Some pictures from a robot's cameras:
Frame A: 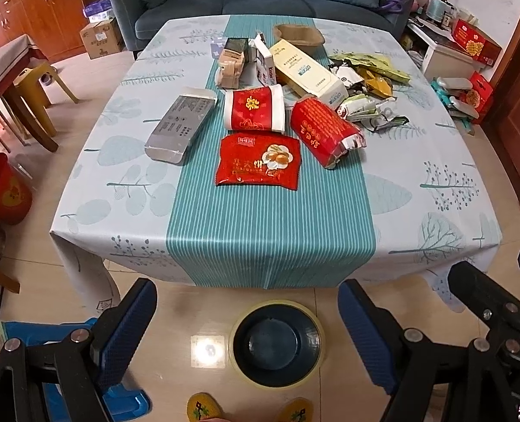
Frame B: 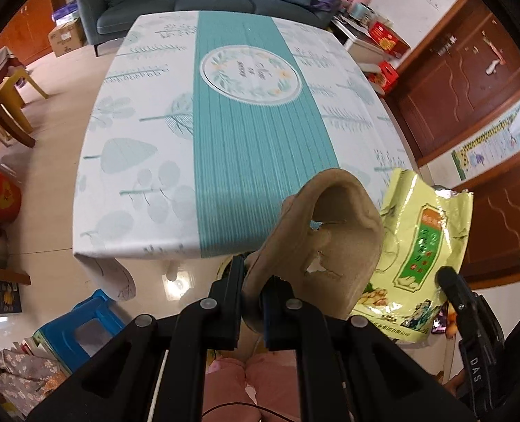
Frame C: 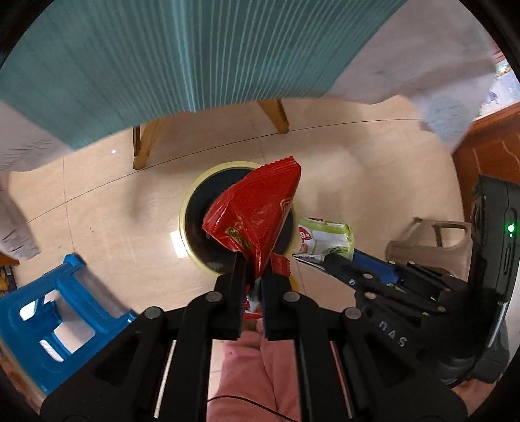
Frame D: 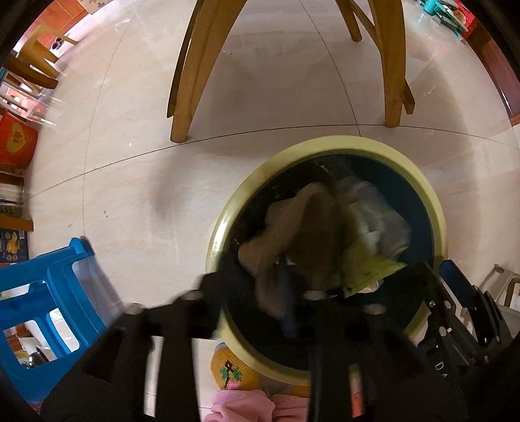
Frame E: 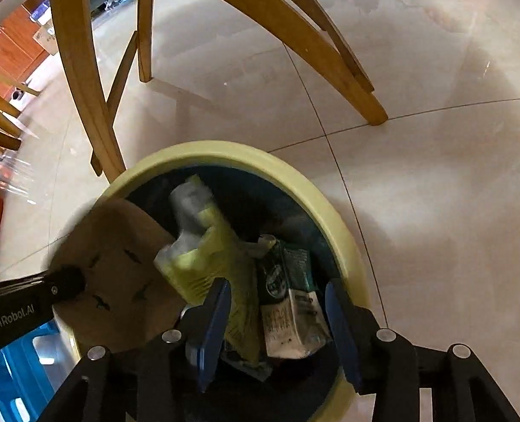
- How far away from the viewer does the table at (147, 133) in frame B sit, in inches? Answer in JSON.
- {"value_in": 10.4}
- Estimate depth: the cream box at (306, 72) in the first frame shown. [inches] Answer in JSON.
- {"value_in": 13.7}
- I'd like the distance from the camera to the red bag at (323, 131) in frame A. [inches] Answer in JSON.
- {"value_in": 12.0}
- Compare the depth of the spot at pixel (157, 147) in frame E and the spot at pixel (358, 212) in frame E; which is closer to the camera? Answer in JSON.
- {"value": "spot at pixel (358, 212) in frame E"}
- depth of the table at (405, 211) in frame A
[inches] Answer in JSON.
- {"value_in": 11.8}
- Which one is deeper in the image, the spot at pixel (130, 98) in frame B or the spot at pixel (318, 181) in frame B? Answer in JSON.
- {"value": "spot at pixel (130, 98) in frame B"}
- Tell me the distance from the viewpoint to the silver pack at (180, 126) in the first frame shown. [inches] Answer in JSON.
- {"value_in": 13.0}
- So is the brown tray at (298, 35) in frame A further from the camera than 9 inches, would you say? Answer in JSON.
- {"value": true}
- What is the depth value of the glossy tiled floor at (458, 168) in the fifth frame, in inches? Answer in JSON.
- {"value_in": 13.2}
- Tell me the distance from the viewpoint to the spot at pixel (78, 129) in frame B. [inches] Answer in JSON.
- {"value_in": 32.8}
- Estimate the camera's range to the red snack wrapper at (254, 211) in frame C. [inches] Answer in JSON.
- {"value_in": 4.4}
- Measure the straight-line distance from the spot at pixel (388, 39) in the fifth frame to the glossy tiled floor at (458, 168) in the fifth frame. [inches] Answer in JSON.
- {"value_in": 13.8}
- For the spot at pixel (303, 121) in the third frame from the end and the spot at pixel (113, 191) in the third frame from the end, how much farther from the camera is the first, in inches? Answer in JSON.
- {"value_in": 5.8}
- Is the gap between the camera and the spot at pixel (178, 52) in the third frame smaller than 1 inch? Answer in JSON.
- {"value": false}
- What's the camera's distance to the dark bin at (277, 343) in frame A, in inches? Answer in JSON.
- {"value_in": 32.5}
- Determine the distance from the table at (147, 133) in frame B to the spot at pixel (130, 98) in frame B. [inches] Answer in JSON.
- {"value_in": 3.7}
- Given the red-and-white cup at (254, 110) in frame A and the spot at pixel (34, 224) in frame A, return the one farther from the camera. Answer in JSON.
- {"value": "spot at pixel (34, 224) in frame A"}
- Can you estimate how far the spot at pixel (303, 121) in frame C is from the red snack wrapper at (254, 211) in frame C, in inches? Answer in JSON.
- {"value_in": 28.1}
